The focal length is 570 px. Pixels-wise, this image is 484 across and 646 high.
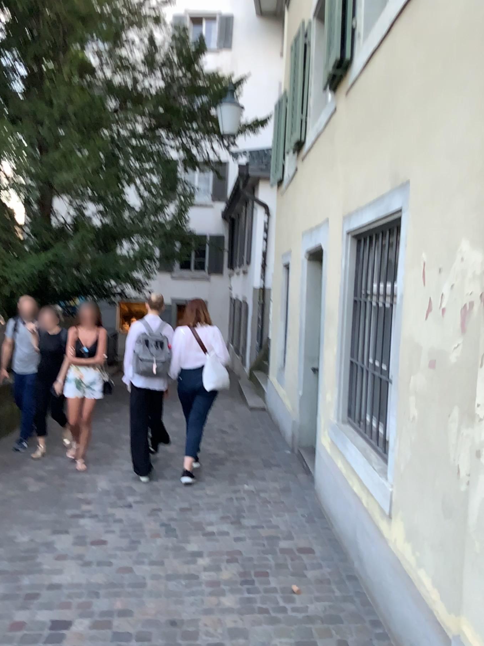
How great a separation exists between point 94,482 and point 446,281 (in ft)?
11.9

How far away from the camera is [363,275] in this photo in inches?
148

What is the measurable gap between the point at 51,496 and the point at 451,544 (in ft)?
11.0

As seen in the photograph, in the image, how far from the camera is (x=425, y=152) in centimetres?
247

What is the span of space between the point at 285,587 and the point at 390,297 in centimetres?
167

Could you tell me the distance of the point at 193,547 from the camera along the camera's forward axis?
354 centimetres

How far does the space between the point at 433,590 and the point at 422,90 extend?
206 cm

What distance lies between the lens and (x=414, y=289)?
257 centimetres

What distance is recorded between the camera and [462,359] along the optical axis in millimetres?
2025

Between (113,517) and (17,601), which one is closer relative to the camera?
(17,601)

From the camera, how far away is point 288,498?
4416mm

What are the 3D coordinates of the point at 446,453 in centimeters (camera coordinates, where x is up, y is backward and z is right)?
(-48, -213, 76)

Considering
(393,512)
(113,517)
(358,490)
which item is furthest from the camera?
(113,517)

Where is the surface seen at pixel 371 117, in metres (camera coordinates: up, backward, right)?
(1.22, -3.35, 0.77)

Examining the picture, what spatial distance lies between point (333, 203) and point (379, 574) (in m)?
2.70

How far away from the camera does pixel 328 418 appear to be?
14.3 ft

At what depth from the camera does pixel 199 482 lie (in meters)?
4.83

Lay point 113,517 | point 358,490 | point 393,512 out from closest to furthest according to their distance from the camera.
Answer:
1. point 393,512
2. point 358,490
3. point 113,517

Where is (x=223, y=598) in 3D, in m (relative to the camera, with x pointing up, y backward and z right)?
(-1.41, -2.93, -0.09)

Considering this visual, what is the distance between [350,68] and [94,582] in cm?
347

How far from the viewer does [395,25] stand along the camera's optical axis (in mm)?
2933
